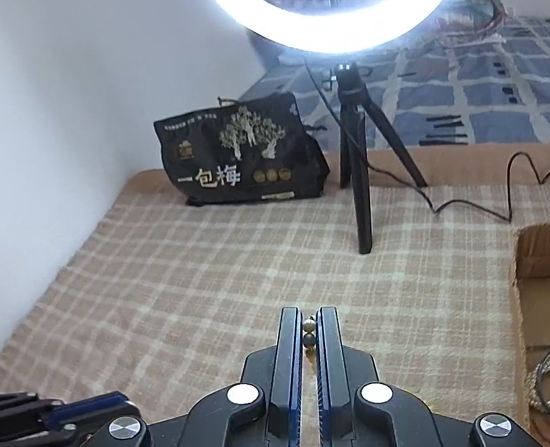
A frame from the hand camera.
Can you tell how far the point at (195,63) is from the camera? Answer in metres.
0.889 metres
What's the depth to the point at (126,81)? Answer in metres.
0.703 metres
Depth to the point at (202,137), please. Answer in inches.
20.9 inches
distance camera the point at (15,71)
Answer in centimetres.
48.3 centimetres
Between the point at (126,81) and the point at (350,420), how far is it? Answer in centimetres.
77.8 centimetres
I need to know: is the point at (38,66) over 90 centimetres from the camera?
no
